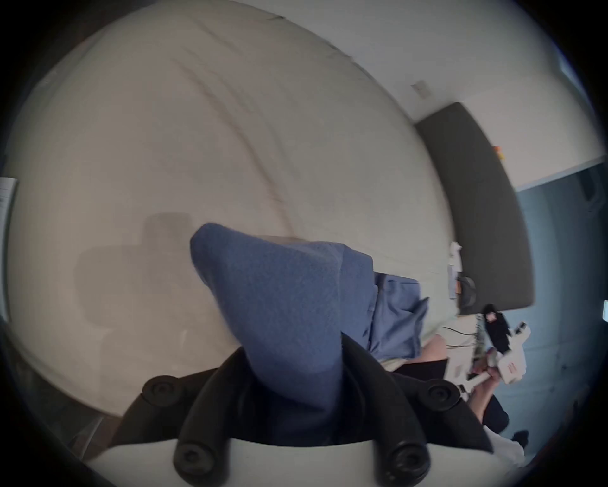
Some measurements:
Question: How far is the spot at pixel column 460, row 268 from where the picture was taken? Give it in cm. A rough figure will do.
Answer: 80 centimeters

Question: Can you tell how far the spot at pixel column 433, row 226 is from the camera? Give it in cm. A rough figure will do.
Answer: 60 centimeters

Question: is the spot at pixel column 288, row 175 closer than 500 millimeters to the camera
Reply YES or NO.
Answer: YES

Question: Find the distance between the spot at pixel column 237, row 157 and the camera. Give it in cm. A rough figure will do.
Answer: 20 centimeters

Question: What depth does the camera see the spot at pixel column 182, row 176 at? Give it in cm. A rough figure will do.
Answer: 16 centimeters

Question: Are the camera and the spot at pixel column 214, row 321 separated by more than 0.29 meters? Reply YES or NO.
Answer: NO

